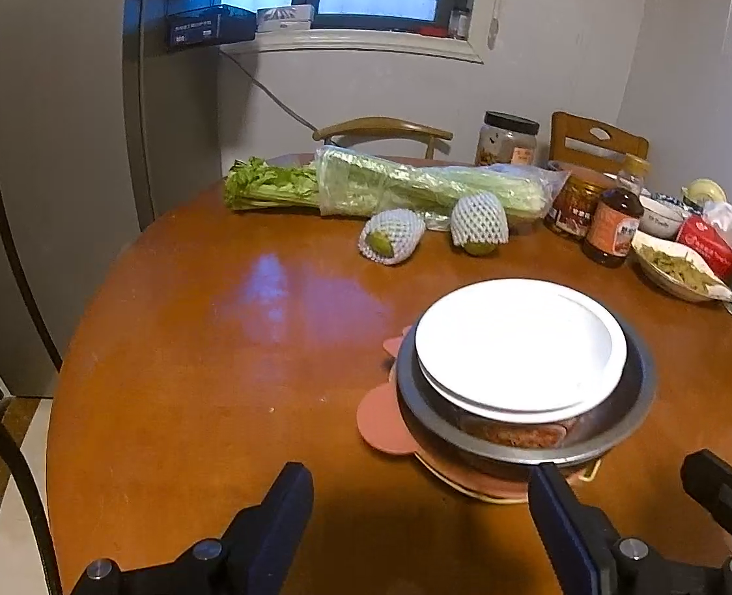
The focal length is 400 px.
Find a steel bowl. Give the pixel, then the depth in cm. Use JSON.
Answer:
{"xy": [636, 394], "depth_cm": 16.1}

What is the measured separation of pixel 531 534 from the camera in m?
0.176

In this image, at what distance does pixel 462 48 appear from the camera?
120.6 cm

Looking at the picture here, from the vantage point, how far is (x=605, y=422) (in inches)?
6.08

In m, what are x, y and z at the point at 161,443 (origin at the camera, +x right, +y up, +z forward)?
(-0.132, -0.085, 0.217)

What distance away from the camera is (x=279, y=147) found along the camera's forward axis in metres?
1.383

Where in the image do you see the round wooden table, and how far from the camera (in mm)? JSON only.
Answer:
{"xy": [219, 365], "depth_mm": 277}

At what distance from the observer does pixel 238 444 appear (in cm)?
22.2

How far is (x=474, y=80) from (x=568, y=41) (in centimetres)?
41.9

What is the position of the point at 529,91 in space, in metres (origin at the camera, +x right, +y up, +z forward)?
(0.578, 0.813, 1.292)

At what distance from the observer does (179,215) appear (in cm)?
50.7

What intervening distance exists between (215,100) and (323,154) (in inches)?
42.12

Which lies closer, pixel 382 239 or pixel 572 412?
pixel 572 412

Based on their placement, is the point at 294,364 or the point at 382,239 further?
the point at 382,239

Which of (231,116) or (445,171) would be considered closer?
(445,171)

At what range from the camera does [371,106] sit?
132.9cm

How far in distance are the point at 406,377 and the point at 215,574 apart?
0.152 metres

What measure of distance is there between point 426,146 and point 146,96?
38.56 inches

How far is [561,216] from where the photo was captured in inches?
20.01

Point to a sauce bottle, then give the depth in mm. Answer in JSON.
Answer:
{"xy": [614, 221], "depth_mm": 423}
